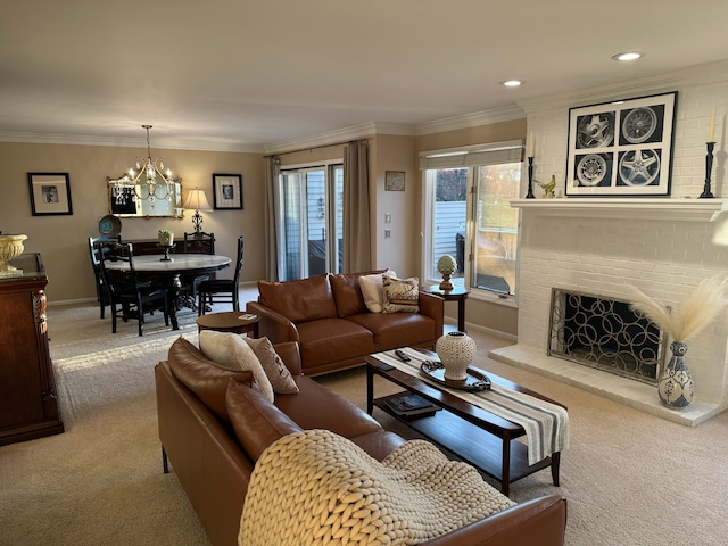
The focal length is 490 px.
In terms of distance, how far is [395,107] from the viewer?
4906 millimetres

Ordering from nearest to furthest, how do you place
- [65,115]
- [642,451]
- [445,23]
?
1. [445,23]
2. [642,451]
3. [65,115]

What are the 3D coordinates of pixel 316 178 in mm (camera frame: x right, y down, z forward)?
(-728, -1464, 7586)

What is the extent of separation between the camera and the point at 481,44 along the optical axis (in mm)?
2910

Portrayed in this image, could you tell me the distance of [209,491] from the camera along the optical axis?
1.86 meters

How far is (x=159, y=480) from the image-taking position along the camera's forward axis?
2.70m

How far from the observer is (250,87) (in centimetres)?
402

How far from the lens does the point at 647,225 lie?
3850mm

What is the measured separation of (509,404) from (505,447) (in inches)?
11.0

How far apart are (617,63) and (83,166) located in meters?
6.93

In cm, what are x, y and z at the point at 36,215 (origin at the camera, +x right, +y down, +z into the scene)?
(-459, -81, 691)

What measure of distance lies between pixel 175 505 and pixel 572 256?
3649mm

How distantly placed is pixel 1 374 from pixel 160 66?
2245 mm

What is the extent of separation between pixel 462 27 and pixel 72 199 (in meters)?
6.54

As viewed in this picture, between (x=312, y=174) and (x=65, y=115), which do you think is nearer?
(x=65, y=115)

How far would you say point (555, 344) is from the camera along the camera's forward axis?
4.59 metres

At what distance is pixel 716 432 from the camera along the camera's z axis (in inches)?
127

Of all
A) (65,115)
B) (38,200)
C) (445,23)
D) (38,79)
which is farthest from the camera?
(38,200)

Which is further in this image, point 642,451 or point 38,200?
point 38,200

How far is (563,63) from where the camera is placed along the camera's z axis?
10.9 feet

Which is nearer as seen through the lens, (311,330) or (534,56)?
(534,56)

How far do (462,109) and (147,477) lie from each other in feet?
14.0

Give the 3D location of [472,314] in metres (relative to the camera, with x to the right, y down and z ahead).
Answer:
(1.26, 0.48, 5.73)
